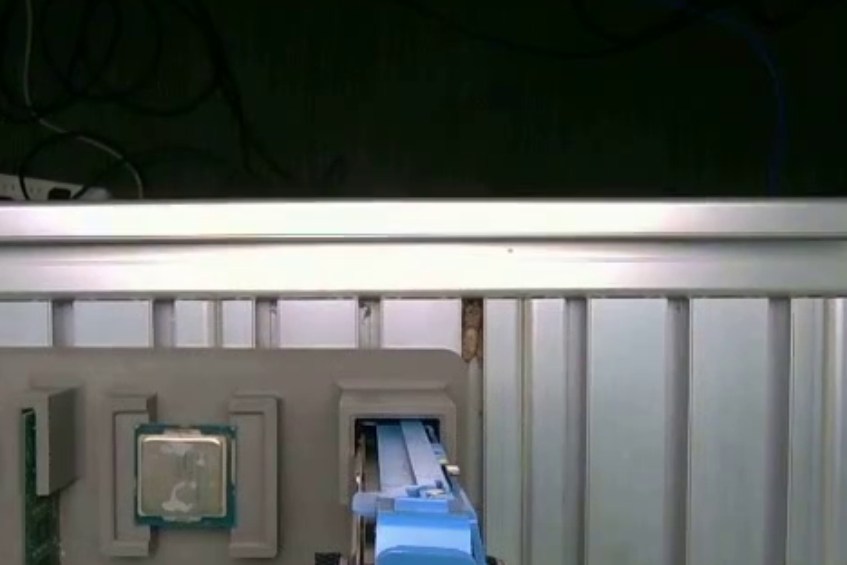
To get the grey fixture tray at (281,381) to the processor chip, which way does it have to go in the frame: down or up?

down

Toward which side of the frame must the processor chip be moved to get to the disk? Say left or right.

right

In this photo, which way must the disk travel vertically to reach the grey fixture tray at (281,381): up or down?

up

